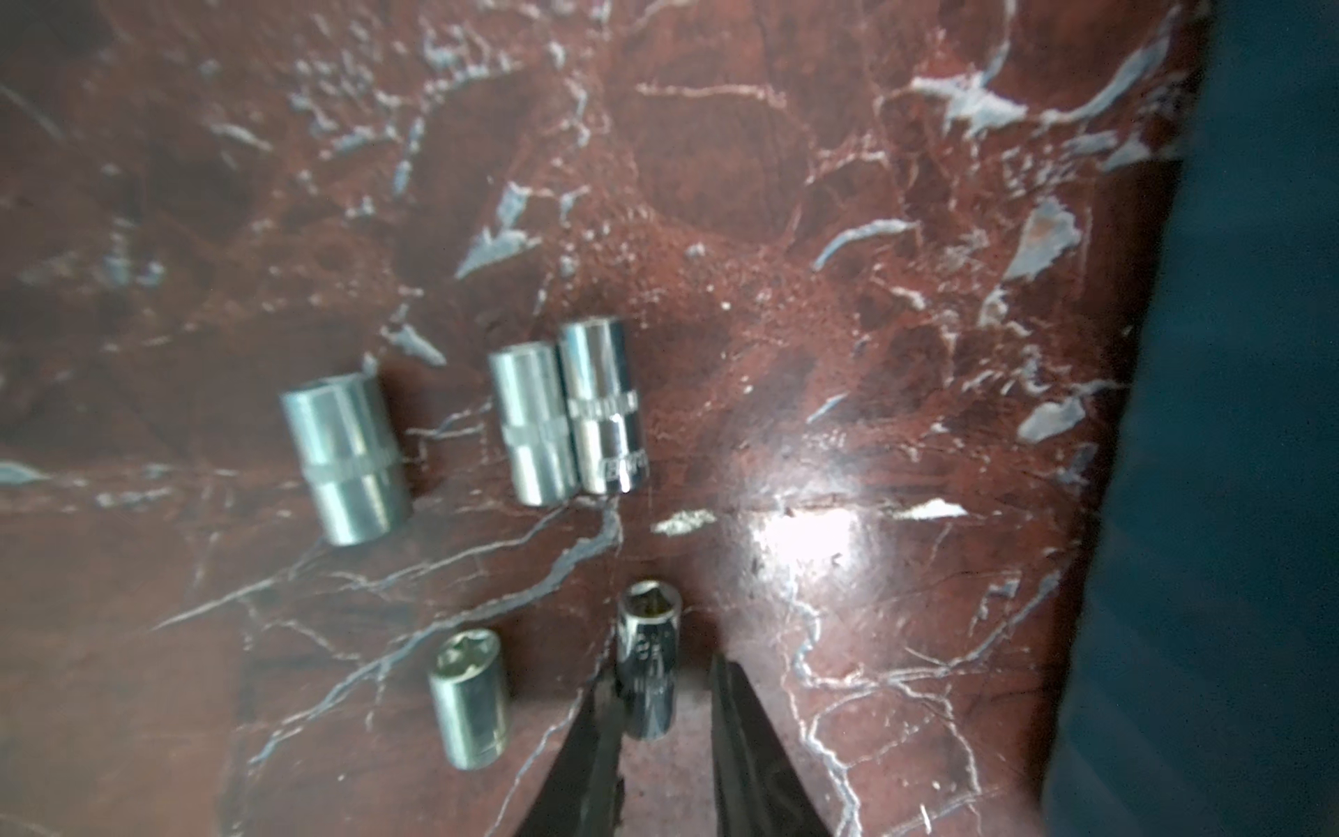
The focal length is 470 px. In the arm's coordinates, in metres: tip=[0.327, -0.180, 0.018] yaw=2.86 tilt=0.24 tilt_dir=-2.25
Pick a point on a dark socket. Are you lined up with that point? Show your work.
Dark socket: pixel (648, 666)
Going straight down, the gripper lands at: (669, 682)
Error right in the picture ≈ -0.004 m
Error up in the picture ≈ 0.008 m
Picture right, in the arm's axes = (cos(yaw), sin(yaw)) = (cos(2.86), sin(2.86)) = (-0.961, 0.278)
Picture up, in the arm's axes = (-sin(yaw), cos(yaw)) = (-0.278, -0.961)
Move = error right * picture right + error up * picture up = -0.004 * (-0.961, 0.278) + 0.008 * (-0.278, -0.961) = (0.002, -0.009) m
New position = tip + move = (0.327, -0.180) + (0.002, -0.009) = (0.329, -0.189) m
Length of the move = sqrt(0.002^2 + (-0.009)^2) = 0.009 m
Lined up (within 0.02 m)? 0.009 < 0.02, so yes
